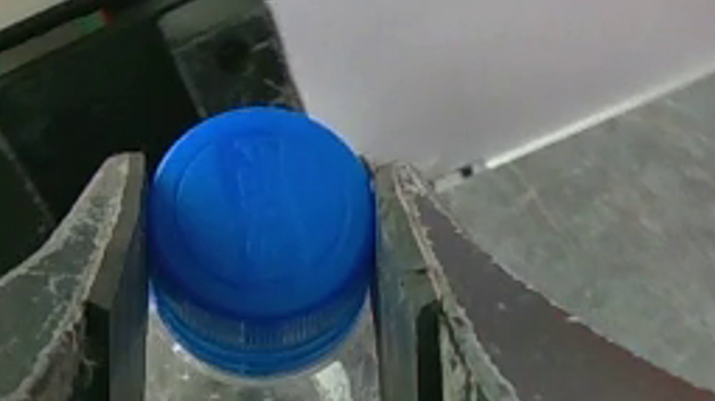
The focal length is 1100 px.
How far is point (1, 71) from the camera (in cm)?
22.2
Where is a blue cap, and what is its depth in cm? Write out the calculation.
Position in the image: (259, 197)
Edge pixels: (262, 107), (262, 374)
Size in pixels = 374 - 107 = 267 px
True size ≈ 3.4 cm
Distance = focal length · true size / size in pixels = 1100 · 3.4 / 267 = 14.0 cm
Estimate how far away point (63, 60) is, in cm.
22.1
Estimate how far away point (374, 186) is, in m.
0.14
